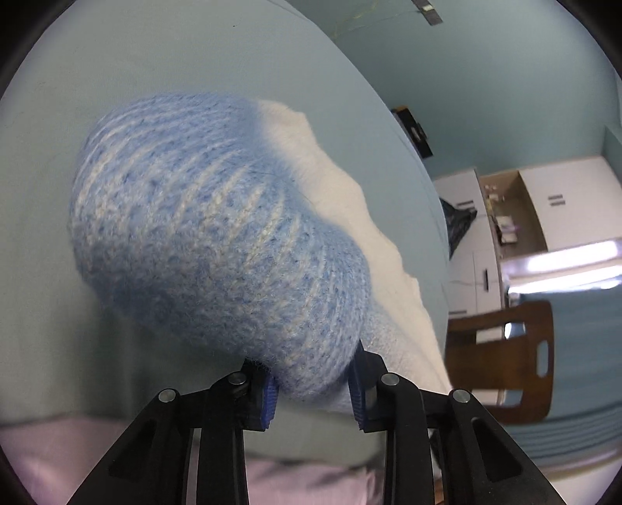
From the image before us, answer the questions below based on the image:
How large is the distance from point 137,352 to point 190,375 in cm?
4.8

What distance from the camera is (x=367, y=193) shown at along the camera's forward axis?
1.387 feet

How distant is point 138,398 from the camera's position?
12.8cm

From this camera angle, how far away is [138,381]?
0.133 m

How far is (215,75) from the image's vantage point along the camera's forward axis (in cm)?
18.2

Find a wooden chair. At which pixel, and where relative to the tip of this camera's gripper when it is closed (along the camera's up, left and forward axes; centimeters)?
(505, 350), offset (-24.9, -67.0, 47.8)

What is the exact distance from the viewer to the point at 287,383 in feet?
0.258

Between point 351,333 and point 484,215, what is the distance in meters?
1.830

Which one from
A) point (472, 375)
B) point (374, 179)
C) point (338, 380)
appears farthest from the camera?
point (472, 375)

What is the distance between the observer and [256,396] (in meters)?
0.066

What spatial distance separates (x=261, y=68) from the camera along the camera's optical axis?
25.3 cm

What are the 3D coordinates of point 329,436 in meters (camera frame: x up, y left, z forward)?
(-0.231, -0.019, 0.272)

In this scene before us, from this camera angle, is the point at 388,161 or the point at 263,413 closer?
the point at 263,413

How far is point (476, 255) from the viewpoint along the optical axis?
133.1 centimetres

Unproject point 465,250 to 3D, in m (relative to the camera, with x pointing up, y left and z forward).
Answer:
(0.131, -1.026, 1.404)

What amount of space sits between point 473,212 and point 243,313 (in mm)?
1711

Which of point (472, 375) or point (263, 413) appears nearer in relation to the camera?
point (263, 413)

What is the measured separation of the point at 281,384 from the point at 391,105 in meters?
1.806
